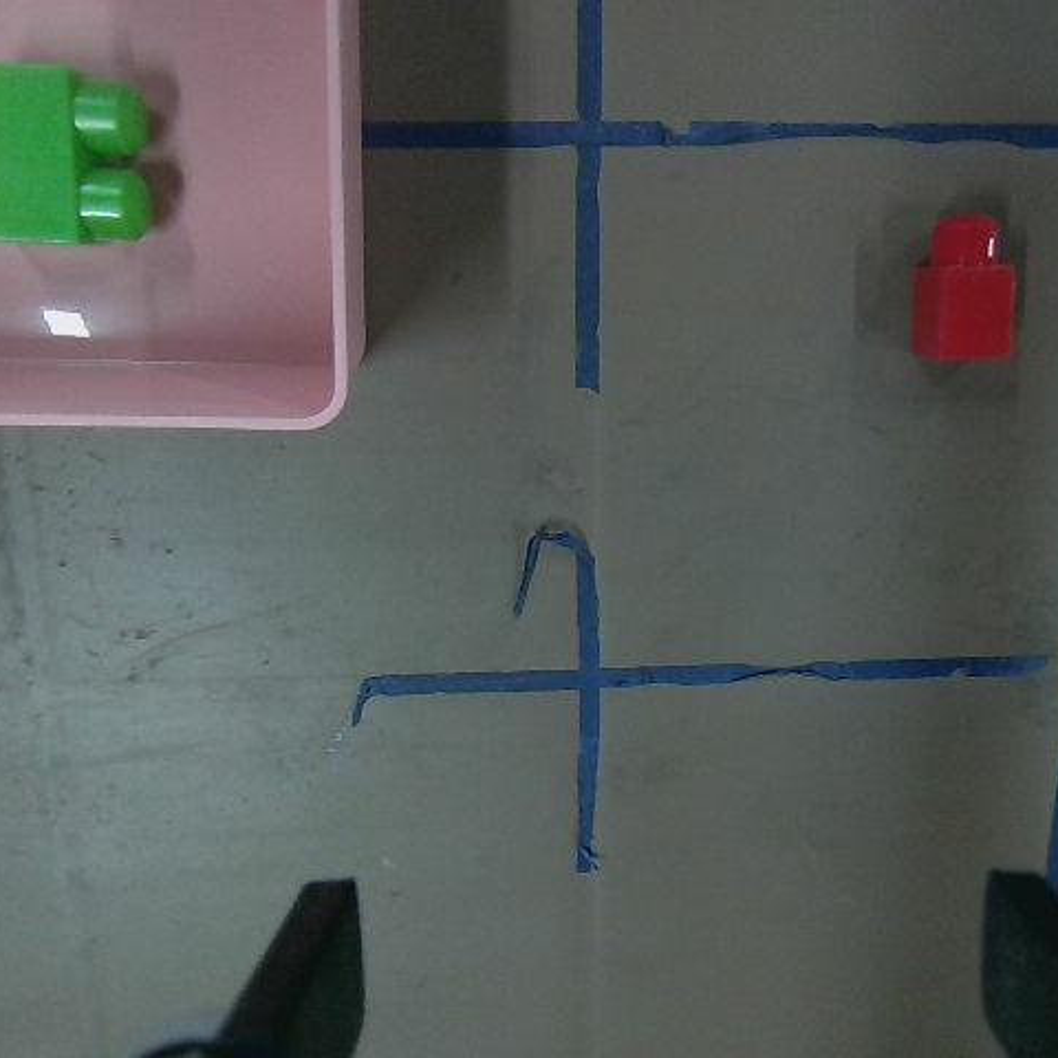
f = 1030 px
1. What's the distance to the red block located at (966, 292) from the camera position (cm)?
41.4
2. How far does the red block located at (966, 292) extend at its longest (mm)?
58
